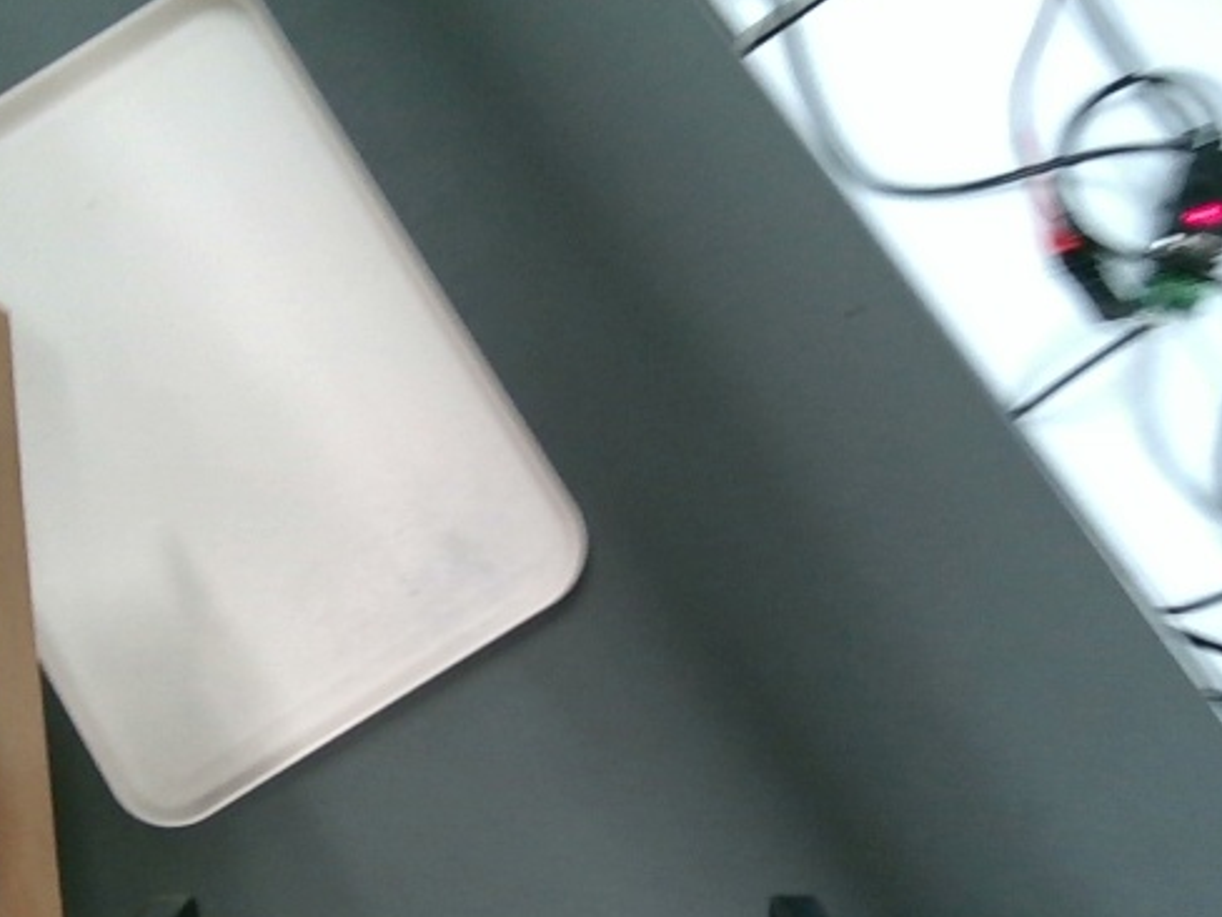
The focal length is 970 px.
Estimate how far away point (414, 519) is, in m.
0.485
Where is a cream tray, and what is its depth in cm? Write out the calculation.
Pixel: (239, 434)
Endpoints: (2, 96), (381, 707)
Size in the image = √((381 − 2)² + (707 − 96)²) = 719 px
True size ≈ 38.2 cm
Depth = focal length × true size ÷ size in the image = 970 × 38.2 ÷ 719 = 51.5 cm
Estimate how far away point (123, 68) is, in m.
0.507
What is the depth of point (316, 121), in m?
0.500
